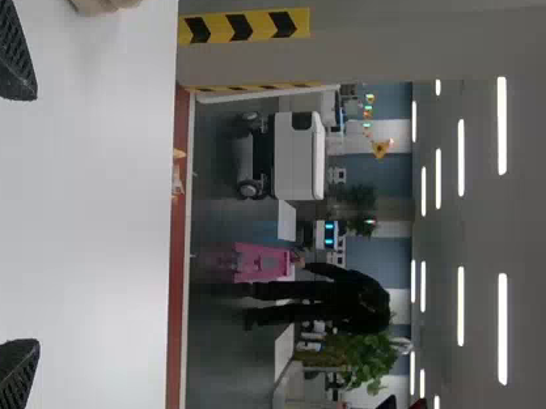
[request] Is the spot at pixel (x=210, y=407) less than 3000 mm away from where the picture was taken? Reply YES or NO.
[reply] NO
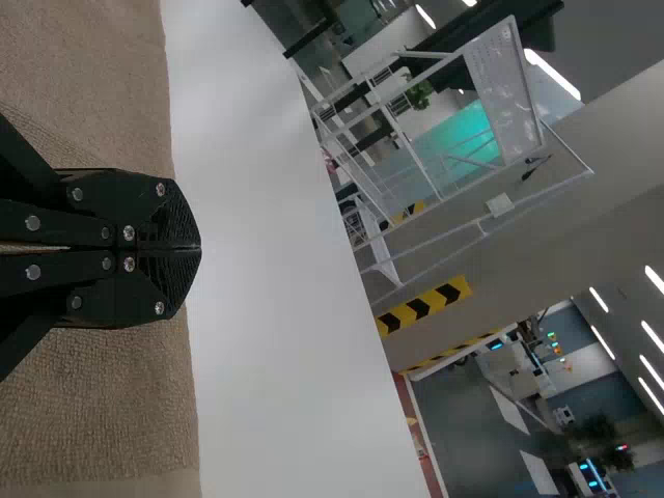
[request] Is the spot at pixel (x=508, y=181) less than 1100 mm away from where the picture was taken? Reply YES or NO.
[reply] NO
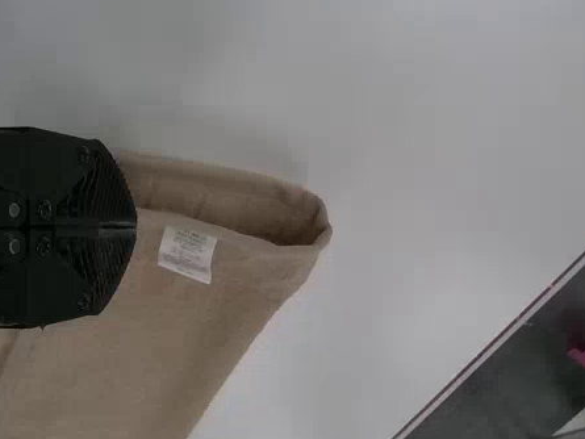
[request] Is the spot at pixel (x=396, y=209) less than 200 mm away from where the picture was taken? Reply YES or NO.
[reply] NO
